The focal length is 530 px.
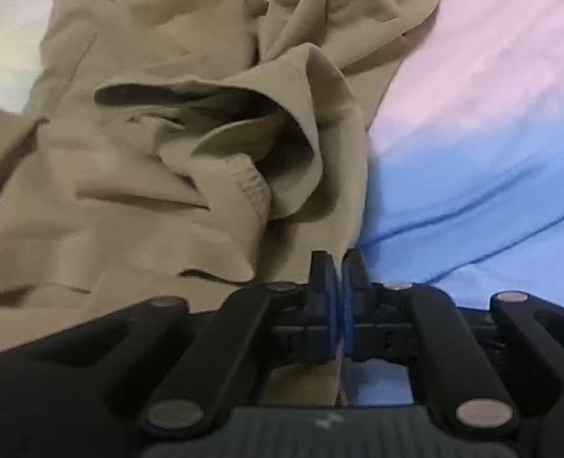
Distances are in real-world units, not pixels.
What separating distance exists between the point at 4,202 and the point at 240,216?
109 millimetres

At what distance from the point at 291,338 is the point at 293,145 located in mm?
100

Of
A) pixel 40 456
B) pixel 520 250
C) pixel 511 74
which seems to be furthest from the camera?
pixel 511 74

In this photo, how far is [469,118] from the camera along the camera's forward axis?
202mm

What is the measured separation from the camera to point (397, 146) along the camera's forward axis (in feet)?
0.670

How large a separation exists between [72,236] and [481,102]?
0.172 m

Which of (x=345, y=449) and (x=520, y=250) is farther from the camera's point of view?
(x=520, y=250)

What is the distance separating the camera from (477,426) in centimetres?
5.6

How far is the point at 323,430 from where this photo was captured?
5.9cm

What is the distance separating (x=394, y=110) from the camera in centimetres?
21.7

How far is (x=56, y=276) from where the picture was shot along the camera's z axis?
183 mm

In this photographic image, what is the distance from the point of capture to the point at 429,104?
0.213 metres

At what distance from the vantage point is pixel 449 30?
0.237 metres

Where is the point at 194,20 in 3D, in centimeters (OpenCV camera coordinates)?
(-4.7, -10.5, 25.4)

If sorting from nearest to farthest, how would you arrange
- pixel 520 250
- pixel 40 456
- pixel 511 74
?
pixel 40 456
pixel 520 250
pixel 511 74

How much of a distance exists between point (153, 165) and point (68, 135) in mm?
51

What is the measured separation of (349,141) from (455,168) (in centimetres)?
4.5

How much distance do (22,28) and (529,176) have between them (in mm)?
417

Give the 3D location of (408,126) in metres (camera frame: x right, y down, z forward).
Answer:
(0.052, -0.041, 0.209)

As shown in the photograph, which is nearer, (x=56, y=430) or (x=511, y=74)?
(x=56, y=430)

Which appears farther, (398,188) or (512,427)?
(398,188)

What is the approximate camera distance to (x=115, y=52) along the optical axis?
253mm

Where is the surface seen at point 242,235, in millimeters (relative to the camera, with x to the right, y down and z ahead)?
(-12, 2, 164)
